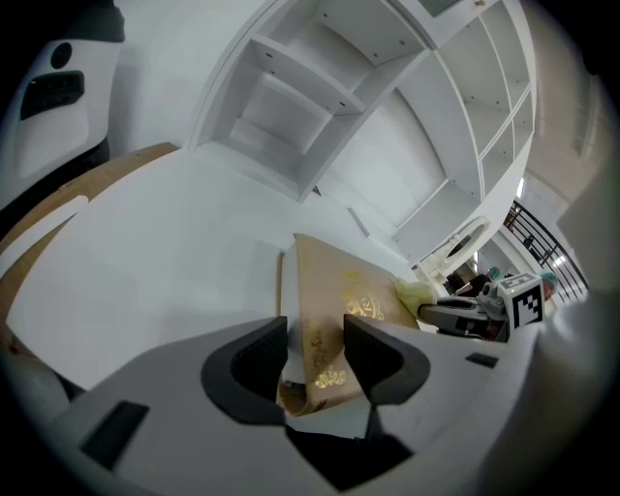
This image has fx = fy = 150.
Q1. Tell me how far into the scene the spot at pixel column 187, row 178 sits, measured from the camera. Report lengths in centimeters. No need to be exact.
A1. 17cm

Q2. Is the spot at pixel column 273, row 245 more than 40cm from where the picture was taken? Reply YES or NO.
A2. NO

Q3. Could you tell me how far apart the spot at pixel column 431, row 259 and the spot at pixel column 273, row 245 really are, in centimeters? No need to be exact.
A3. 148cm

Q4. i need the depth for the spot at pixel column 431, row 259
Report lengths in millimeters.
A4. 1134mm

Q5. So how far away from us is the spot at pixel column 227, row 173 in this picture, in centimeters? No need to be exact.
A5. 24cm

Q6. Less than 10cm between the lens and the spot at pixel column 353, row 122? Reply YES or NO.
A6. NO

